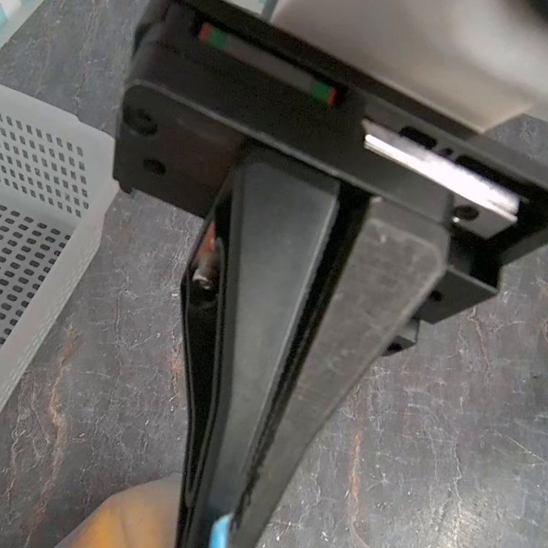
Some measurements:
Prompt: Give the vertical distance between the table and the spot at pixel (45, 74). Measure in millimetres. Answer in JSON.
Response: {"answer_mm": 0}

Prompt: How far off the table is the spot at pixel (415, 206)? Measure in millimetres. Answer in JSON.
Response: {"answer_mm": 338}

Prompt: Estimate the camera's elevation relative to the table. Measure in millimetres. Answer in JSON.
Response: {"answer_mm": 422}

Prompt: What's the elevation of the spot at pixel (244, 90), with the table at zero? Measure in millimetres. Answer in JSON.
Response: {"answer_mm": 351}

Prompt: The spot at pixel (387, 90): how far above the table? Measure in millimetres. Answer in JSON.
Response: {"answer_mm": 346}

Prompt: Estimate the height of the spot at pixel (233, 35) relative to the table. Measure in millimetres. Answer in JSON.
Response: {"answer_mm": 353}

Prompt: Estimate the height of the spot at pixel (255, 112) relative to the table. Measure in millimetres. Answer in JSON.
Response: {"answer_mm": 350}

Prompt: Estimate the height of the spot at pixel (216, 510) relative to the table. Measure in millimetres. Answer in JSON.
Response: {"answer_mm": 318}

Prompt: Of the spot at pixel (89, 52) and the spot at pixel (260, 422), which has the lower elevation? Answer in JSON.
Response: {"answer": "spot at pixel (89, 52)"}

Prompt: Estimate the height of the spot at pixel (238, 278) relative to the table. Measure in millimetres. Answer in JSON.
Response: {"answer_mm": 337}

